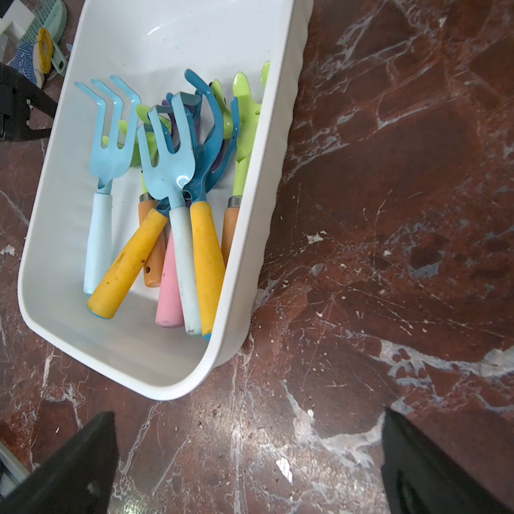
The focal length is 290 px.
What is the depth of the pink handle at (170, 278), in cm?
24.0
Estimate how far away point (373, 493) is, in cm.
18.4
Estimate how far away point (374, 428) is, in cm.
18.9
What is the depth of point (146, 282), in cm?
27.4
